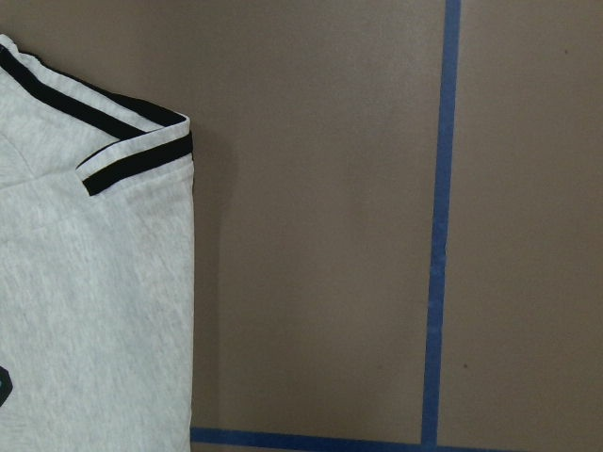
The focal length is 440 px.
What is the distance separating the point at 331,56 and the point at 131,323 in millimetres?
217

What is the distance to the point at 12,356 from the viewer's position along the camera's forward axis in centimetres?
28.9

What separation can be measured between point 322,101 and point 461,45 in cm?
9.9

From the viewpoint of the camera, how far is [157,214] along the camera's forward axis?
26.9 centimetres

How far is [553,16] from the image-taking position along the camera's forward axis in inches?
11.28

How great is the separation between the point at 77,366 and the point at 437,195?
0.261 metres

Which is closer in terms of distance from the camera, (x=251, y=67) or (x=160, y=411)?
(x=160, y=411)

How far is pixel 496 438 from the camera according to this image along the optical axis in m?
0.277

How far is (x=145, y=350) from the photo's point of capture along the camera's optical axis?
0.274m

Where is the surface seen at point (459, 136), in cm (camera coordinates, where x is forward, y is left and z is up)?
(28.6, -10.3, 5.8)

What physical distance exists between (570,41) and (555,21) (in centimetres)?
1.7

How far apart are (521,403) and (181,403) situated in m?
0.215

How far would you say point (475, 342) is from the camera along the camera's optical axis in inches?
11.02

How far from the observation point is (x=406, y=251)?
0.284 metres

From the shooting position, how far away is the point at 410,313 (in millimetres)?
283

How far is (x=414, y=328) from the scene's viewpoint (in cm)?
28.2

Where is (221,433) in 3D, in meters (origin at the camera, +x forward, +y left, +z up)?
(0.284, 0.053, -0.136)

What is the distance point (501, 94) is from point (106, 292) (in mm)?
288

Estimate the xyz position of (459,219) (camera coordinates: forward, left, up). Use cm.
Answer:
(28.4, -10.2, 0.3)
